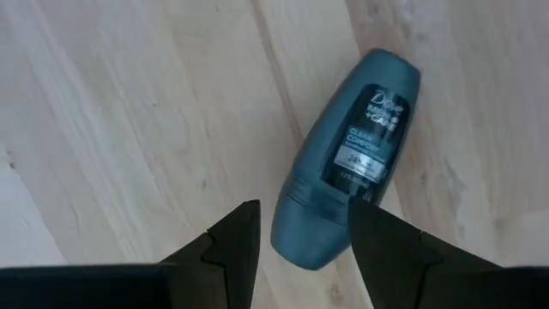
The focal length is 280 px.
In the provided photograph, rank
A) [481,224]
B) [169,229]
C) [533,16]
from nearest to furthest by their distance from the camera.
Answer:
[533,16] → [481,224] → [169,229]

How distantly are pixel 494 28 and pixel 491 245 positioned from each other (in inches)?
4.68

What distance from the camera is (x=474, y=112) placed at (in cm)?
14.4

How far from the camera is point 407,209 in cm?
16.2

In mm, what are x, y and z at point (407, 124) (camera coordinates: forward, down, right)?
(128, -16, 61)

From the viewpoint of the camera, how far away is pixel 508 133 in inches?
5.71

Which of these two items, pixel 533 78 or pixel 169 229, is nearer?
pixel 533 78

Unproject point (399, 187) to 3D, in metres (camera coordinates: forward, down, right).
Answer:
(0.159, 0.017, 0.070)

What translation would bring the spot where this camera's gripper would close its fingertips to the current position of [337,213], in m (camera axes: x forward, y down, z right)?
(0.015, 0.006, 0.017)

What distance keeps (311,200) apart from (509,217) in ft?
0.395

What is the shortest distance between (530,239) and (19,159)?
0.321m

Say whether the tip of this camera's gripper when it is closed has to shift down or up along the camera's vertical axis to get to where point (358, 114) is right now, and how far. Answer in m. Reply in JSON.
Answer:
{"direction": "up", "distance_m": 0.038}

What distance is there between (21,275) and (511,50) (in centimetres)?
19.2

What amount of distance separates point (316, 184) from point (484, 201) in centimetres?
10.4

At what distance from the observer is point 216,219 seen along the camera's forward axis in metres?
0.177

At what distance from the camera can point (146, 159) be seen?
0.172 meters

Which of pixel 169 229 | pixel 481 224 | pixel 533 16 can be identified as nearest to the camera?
pixel 533 16

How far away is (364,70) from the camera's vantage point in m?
0.127

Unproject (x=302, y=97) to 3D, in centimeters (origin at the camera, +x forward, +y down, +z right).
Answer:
(15.2, -3.3, 1.4)

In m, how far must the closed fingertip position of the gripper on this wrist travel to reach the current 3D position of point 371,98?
0.057

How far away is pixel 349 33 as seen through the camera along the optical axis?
142mm

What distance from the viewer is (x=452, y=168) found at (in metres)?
0.153

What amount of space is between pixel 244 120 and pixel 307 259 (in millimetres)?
82

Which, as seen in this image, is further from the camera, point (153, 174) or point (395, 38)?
point (153, 174)

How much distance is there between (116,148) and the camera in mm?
173

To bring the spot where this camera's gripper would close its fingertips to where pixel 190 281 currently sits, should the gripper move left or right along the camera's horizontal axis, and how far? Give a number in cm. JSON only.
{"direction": "left", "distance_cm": 2.4}
